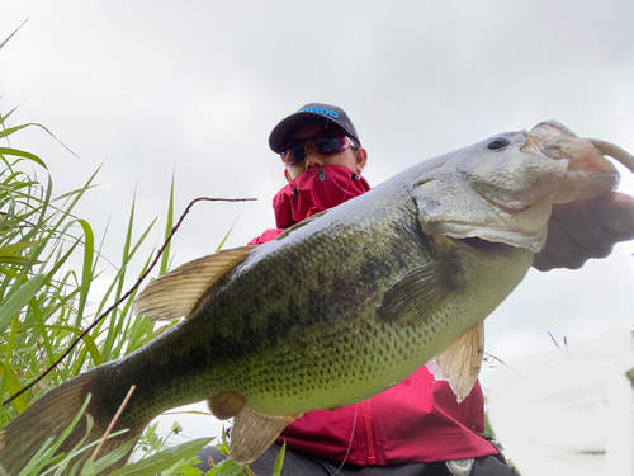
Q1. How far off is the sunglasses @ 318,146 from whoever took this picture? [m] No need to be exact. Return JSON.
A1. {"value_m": 1.00}

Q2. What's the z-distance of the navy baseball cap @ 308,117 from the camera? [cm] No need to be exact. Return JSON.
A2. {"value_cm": 99}

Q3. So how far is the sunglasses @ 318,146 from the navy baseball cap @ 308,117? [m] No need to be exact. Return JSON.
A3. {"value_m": 0.06}

